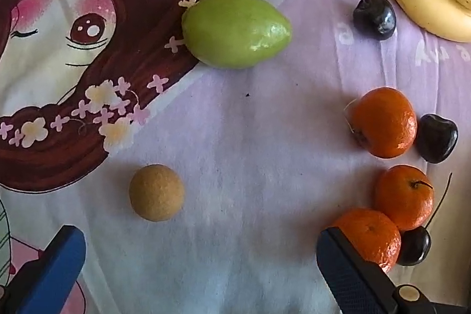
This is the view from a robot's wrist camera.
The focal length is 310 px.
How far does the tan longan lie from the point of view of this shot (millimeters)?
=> 110 millimeters
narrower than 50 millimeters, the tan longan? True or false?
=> true
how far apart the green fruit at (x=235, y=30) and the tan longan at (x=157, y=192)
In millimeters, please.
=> 67 millimeters
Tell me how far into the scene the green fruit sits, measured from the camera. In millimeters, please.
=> 110 millimeters
